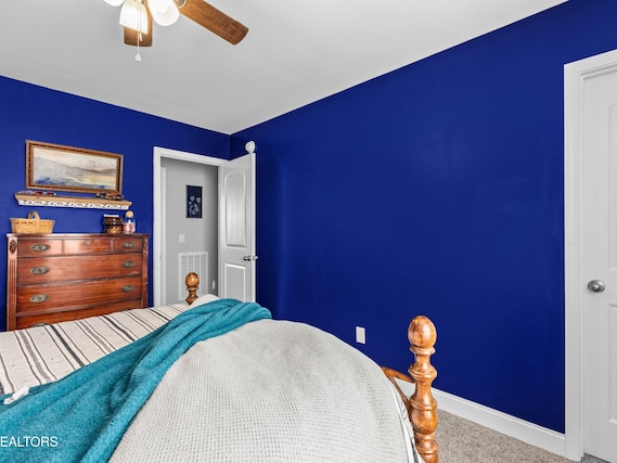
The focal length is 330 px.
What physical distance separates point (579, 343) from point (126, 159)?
3.87 m

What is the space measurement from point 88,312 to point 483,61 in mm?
3486

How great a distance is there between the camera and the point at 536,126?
1904 millimetres

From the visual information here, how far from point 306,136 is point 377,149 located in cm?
86

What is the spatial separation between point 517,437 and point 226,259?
3.04 m

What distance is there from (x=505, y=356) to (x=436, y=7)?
208 cm

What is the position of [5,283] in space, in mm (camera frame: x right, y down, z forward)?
(-2481, 426, 2701)

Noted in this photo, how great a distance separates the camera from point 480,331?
6.97 ft

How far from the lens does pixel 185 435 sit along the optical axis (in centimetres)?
69

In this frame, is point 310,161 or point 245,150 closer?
point 310,161

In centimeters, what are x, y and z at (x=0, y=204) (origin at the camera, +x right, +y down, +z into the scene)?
(-250, -22, 268)

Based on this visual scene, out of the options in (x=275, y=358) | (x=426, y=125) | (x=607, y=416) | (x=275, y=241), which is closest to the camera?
(x=275, y=358)

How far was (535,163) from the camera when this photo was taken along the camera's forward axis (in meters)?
1.91

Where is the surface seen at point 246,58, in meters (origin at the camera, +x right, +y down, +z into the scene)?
(-0.45, -1.26, 2.41)

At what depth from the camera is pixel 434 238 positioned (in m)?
2.34

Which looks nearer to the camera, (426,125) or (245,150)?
(426,125)

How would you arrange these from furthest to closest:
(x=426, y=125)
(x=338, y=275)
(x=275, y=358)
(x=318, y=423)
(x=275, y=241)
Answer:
(x=275, y=241)
(x=338, y=275)
(x=426, y=125)
(x=275, y=358)
(x=318, y=423)

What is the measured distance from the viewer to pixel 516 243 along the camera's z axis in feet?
6.48

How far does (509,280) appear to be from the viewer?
2004mm

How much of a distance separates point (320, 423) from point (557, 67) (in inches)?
86.2

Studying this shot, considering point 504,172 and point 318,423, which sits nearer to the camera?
point 318,423

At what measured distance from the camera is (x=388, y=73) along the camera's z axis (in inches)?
103

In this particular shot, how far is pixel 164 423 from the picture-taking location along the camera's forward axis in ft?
2.36
